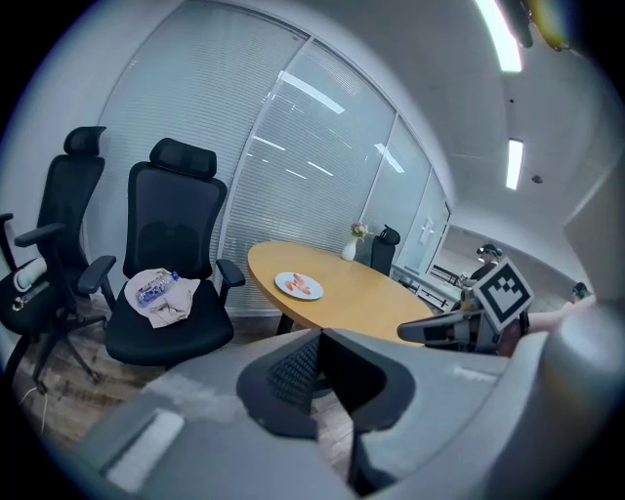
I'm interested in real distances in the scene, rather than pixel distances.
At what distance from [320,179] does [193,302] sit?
106.7 centimetres

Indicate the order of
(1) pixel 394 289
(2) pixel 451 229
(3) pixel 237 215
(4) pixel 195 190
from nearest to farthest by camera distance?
1. (4) pixel 195 190
2. (1) pixel 394 289
3. (3) pixel 237 215
4. (2) pixel 451 229

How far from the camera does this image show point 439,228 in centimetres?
252.5

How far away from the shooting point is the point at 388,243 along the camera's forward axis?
139.4 cm

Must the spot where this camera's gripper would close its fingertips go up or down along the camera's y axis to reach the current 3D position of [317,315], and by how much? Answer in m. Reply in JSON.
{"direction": "down", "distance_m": 0.100}

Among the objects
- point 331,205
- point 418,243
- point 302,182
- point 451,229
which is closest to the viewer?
point 302,182

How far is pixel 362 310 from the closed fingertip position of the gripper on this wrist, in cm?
37.8

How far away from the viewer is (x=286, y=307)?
1.085 ft

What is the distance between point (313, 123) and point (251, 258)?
983 mm

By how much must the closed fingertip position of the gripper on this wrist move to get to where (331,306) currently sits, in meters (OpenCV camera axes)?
(0.039, 0.100, 0.289)

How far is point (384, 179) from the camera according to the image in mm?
1278

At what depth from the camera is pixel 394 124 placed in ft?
3.588

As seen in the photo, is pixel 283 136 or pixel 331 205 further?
pixel 331 205

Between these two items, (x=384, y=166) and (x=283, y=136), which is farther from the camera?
(x=384, y=166)

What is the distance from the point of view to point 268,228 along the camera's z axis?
38.16 inches

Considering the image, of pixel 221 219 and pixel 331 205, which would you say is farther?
pixel 331 205

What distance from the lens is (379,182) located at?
1.263m

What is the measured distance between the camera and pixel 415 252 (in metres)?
2.194

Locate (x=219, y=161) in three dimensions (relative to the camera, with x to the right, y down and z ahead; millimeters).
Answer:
(-552, -521, 682)

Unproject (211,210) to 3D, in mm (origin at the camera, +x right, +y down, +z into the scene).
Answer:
(-552, -221, 675)

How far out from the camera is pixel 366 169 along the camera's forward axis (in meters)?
1.154

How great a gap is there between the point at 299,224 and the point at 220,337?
845 mm

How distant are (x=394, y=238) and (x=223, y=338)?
1546mm

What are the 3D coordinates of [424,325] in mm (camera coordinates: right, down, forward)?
(150, 102, 162)

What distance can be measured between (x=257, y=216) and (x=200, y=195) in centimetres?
36.3

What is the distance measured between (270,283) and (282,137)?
906mm

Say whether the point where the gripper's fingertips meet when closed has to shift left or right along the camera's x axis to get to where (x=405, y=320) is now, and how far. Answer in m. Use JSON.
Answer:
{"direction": "right", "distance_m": 0.312}
